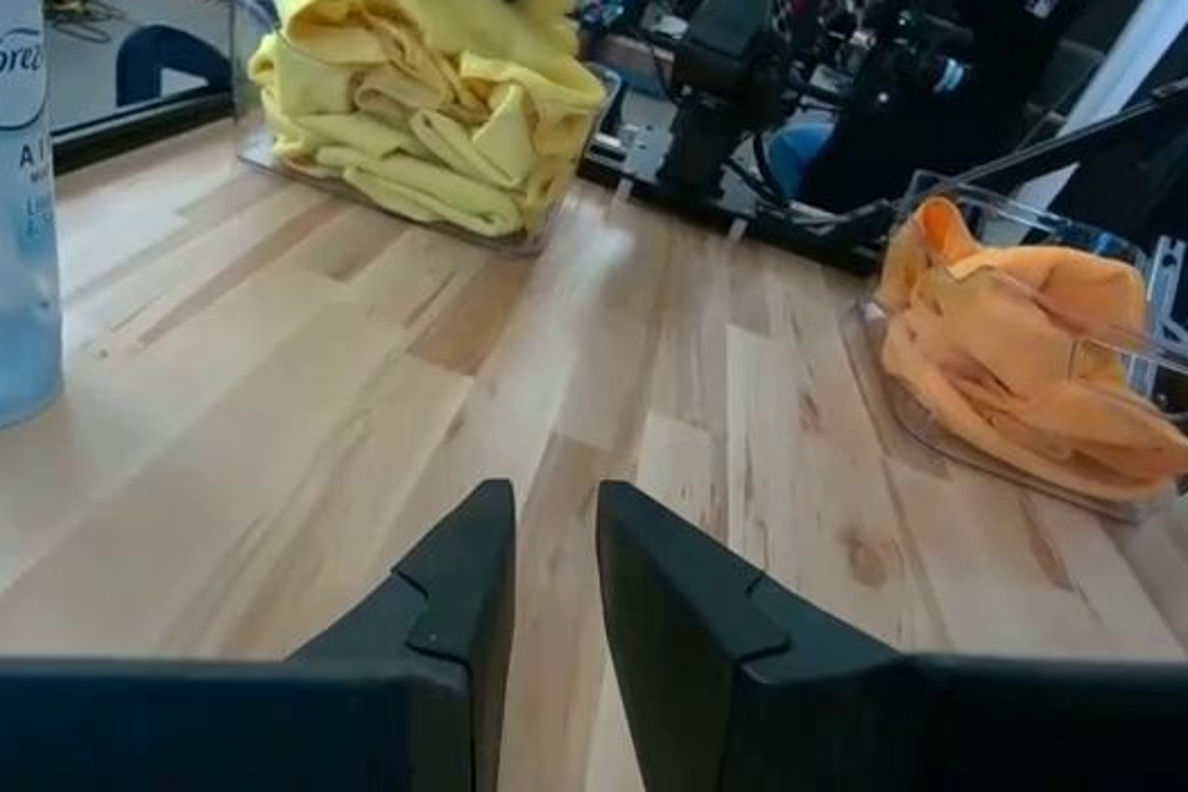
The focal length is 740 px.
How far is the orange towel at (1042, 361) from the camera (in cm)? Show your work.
Real size ≈ 12.1 cm
Endpoints: (1007, 459), (1081, 253)
Apparent size = sqrt((1081 - 1007)^2 + (459 - 253)^2) = 219 px
Distance = focal length * real size / apparent size = 740 * 12.1 / 219 = 40.9 cm
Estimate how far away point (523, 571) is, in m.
0.273
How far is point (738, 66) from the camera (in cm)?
58.0
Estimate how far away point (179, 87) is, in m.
0.569
